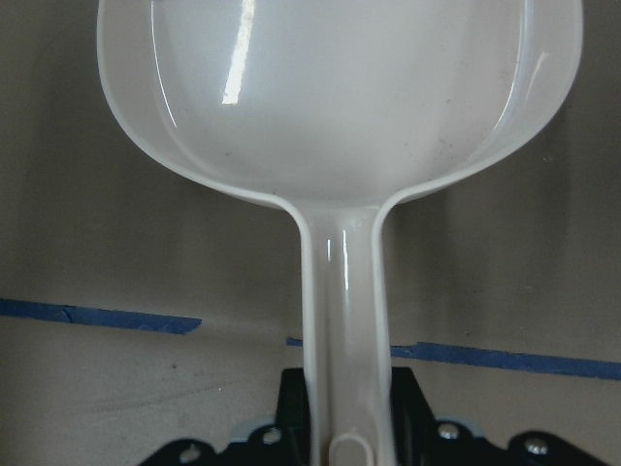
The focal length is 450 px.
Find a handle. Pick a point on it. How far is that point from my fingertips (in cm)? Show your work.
Where the fingertips would meet: pixel (345, 395), depth ≈ 16.0 cm
Handle: pixel (343, 296), depth ≈ 17.0 cm
Ahead = object depth - fingertip depth = 17.0 - 16.0 = 1.0 cm
Right of the fingertips ≈ 0.0 cm
Down from the fingertips ≈ -3.4 cm
Total distance = sqrt(ahead^2 + right^2 + down^2) = sqrt(1.0^2 + 0.0^2 + (-3.4)^2) = 3.5 cm
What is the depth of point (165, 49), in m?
0.258
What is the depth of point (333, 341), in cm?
16.6
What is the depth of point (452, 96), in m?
0.253
